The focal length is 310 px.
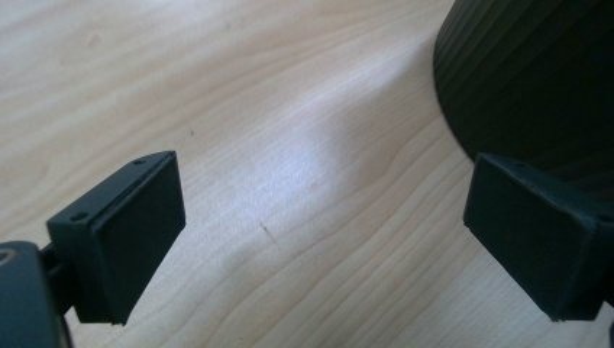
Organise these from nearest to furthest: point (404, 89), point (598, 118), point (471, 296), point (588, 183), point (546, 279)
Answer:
point (546, 279) → point (598, 118) → point (588, 183) → point (471, 296) → point (404, 89)

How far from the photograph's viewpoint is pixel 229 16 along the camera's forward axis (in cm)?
21.0

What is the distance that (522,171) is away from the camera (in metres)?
0.078

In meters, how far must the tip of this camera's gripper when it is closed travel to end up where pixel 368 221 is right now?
0.068

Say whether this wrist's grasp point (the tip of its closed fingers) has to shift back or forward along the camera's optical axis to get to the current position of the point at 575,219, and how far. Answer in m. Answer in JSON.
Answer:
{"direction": "back", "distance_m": 0.051}

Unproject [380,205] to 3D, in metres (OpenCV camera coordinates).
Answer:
(0.042, 0.018, 0.177)

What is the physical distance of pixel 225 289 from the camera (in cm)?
15.6

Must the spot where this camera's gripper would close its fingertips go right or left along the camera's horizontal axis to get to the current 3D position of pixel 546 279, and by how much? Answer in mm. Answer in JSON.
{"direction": "right", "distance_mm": 42}

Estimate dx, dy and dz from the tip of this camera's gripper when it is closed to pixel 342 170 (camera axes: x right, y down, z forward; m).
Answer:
(0.011, -0.008, 0.069)

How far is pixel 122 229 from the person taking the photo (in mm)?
66

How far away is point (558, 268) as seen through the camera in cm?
6.5

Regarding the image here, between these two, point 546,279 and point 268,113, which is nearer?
point 546,279

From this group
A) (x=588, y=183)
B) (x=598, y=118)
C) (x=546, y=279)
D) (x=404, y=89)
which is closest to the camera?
(x=546, y=279)

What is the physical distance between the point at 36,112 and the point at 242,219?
134mm

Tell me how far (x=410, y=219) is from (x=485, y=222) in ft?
0.299

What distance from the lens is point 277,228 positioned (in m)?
0.168

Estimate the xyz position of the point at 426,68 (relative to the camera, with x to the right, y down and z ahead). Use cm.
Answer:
(8.1, -7.0, 20.9)

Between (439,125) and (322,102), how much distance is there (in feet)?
0.246

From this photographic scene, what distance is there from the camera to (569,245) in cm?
6.2

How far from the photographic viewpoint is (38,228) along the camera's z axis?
15.8 centimetres

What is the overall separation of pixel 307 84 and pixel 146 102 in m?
0.097

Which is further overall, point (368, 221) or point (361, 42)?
point (361, 42)

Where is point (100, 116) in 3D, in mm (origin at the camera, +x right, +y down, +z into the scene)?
(-119, -33, 180)

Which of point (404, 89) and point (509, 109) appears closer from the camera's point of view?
point (509, 109)

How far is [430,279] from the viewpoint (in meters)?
0.166

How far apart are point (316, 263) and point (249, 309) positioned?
0.040 meters

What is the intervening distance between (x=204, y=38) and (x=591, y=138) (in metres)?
0.210
